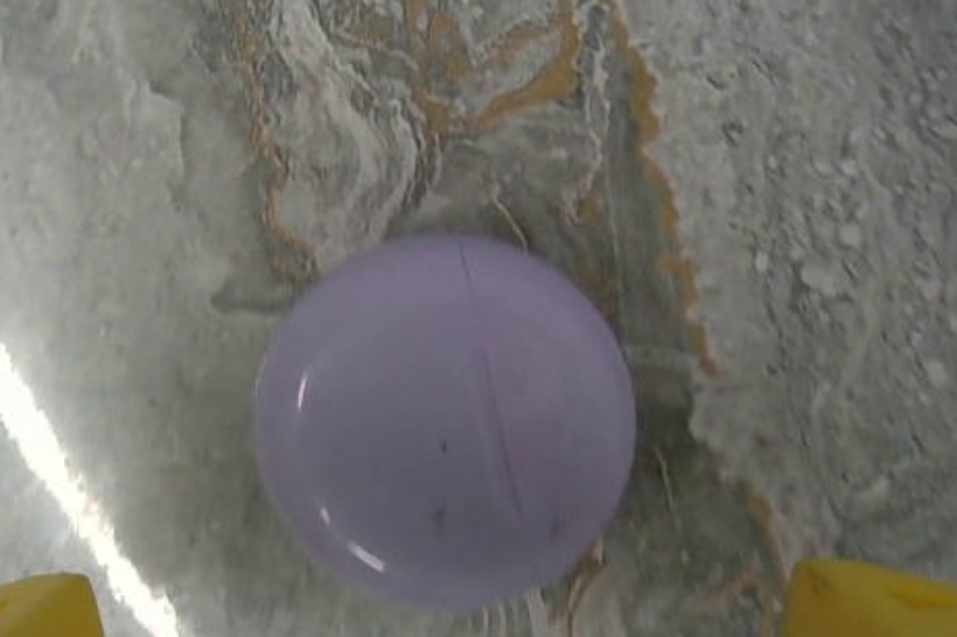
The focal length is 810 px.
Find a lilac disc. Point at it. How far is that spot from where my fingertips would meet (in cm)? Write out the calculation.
Where the fingertips would meet: pixel (442, 603), depth: about 9.4 cm
Lilac disc: pixel (445, 420), depth: about 9.8 cm
Ahead = object depth - fingertip depth = 9.8 - 9.4 = 0.4 cm
Right of the fingertips: about 0.0 cm
Down from the fingertips: about -2.1 cm
Distance = sqrt(ahead^2 + right^2 + down^2) = sqrt(0.4^2 + 0.0^2 + (-2.1)^2) = 2.1 cm
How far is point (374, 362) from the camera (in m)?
0.10
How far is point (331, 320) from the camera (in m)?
0.10
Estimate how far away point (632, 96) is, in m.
0.11
